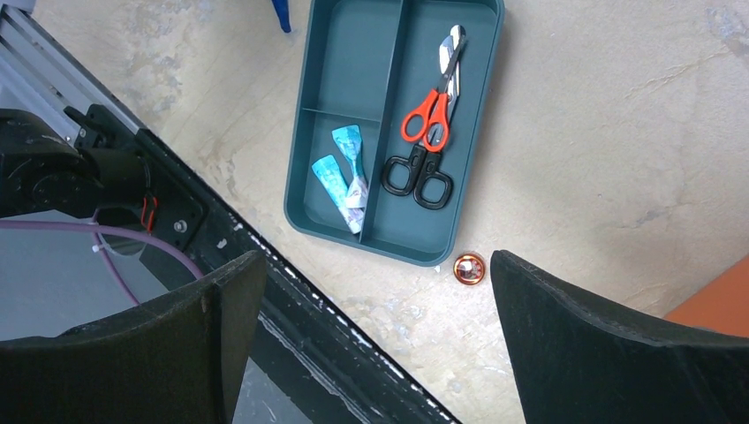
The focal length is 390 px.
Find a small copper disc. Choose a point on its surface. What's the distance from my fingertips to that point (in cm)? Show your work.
Where the fingertips would meet: at (377, 257), depth ≈ 15.0 cm
Small copper disc: at (469, 269), depth ≈ 32.1 cm
Ahead = object depth − fingertip depth = 32.1 − 15.0 = 17.1 cm
Right of the fingertips ≈ 7.5 cm
Down from the fingertips ≈ 2.8 cm
Straight-line distance = √(ahead² + right² + down²) = √(17.1² + 7.5² + 2.8²) = 18.9 cm
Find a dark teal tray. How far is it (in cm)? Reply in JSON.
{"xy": [370, 68], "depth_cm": 33.3}
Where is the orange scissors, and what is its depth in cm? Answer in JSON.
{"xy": [433, 114], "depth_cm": 31.4}
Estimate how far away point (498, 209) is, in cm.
31.3
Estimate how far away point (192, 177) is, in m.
0.42
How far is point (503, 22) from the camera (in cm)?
26.9
